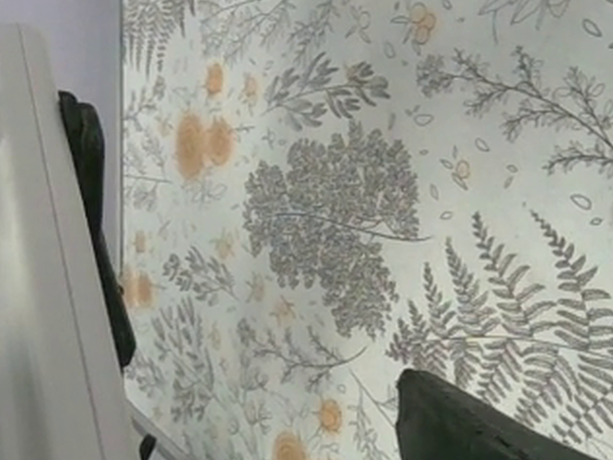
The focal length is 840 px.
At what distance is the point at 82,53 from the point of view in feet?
2.385

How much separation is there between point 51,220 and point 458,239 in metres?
0.252

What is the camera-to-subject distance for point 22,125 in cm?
14.9

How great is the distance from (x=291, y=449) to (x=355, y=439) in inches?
2.50

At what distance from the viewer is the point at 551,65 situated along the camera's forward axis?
323 mm

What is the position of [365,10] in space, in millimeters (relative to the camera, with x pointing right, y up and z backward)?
(25, 101, -406)

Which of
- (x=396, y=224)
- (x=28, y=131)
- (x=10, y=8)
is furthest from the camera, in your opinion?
(x=10, y=8)

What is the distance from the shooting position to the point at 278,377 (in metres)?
0.493

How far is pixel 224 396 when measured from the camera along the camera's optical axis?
1.808 ft

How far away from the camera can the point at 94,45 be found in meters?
0.731

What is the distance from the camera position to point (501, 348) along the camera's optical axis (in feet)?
1.149

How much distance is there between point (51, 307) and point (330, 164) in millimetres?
318

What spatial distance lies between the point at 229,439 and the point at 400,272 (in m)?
0.213

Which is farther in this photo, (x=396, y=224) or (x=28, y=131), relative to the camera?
(x=396, y=224)

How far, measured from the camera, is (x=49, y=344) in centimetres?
12.1

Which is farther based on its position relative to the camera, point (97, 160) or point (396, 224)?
point (396, 224)

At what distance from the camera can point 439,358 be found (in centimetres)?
38.0

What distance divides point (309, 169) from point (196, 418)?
0.228 metres

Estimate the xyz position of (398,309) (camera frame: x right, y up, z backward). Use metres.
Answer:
(0.041, -0.038, -0.399)

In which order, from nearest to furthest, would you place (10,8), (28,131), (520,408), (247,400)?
(28,131) < (520,408) < (247,400) < (10,8)

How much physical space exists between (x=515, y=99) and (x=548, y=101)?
0.015m

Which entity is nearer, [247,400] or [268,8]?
[268,8]

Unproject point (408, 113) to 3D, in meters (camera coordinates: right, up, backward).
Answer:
(0.043, 0.051, -0.387)
